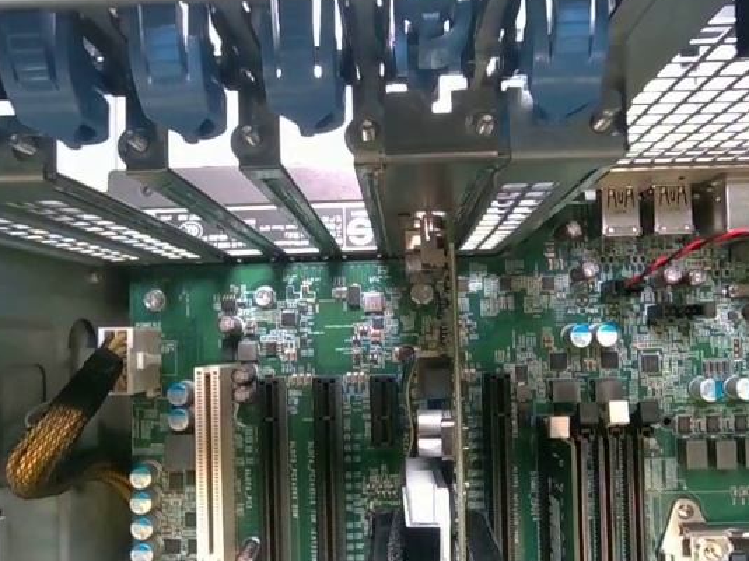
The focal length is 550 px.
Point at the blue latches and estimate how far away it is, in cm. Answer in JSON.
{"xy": [303, 62], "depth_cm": 8.2}
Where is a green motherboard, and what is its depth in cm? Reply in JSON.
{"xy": [331, 300], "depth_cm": 20.7}
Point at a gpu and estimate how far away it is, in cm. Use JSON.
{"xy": [438, 399], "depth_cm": 14.6}
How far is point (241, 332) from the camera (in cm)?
20.7
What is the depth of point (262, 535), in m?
0.202
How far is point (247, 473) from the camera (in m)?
0.205
